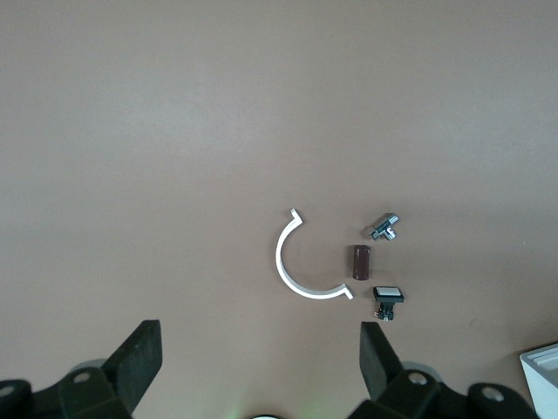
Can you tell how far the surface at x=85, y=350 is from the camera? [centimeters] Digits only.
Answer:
70.6
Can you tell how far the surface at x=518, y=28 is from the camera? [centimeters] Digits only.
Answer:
56.5
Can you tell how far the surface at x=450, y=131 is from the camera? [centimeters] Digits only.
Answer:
59.7
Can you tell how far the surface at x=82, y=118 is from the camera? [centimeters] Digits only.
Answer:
62.7
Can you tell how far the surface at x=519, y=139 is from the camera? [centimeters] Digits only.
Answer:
59.3
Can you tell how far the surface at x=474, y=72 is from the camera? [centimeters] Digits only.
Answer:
57.9
